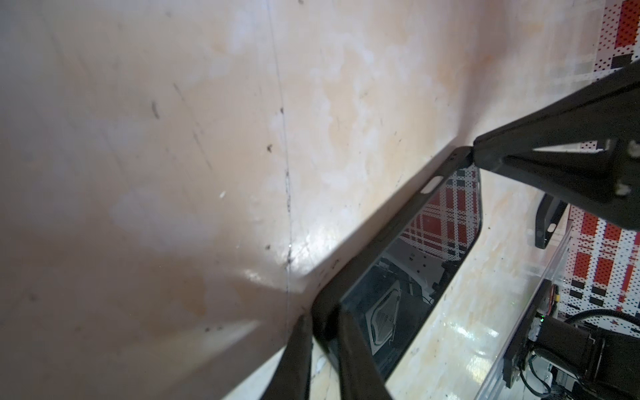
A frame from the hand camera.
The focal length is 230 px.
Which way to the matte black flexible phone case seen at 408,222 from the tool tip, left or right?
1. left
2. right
2

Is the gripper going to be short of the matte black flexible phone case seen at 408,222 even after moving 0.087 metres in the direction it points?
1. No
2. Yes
1

